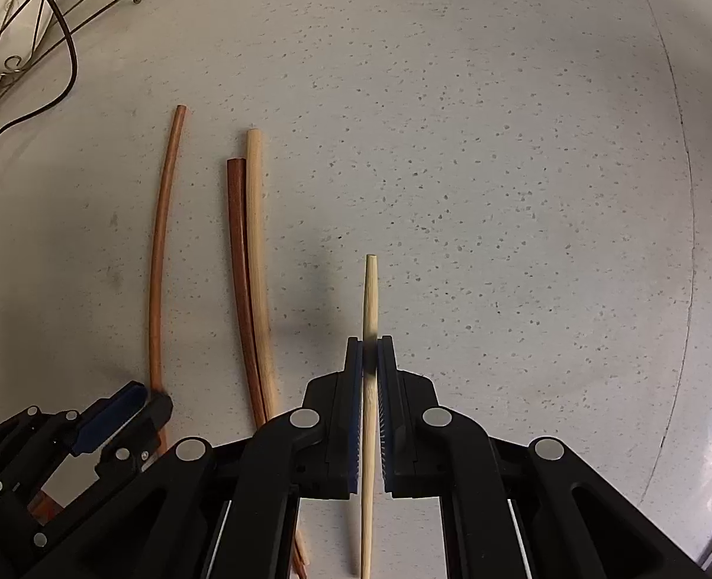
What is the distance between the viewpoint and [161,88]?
155 mm

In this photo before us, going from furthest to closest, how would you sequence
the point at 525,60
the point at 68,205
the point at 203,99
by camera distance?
the point at 68,205
the point at 203,99
the point at 525,60

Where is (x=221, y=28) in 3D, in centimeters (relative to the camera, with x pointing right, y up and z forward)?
(-7.2, 13.3, 14.2)

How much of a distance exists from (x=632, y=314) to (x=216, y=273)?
0.618ft

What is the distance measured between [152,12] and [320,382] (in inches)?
9.26

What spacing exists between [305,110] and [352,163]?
32 millimetres

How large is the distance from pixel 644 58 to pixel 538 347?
14.4 cm

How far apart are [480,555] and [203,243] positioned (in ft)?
0.53

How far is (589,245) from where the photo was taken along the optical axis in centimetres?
12.3

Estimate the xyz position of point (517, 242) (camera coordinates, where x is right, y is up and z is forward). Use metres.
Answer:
(0.062, 0.017, 0.130)

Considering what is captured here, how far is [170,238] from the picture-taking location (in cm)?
16.5

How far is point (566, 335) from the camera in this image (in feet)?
0.43

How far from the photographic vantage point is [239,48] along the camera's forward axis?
142mm

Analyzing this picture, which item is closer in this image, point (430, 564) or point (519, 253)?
point (519, 253)

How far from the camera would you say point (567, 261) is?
12.6 cm

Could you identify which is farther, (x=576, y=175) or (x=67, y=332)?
(x=67, y=332)

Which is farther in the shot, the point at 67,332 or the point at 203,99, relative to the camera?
the point at 67,332

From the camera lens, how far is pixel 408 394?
91 millimetres

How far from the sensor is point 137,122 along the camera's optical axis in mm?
161

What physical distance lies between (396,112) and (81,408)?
0.961ft

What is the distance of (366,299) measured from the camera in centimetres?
12.8

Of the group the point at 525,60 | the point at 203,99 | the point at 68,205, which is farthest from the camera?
the point at 68,205

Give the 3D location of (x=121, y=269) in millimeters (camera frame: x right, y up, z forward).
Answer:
(-135, 9, 177)
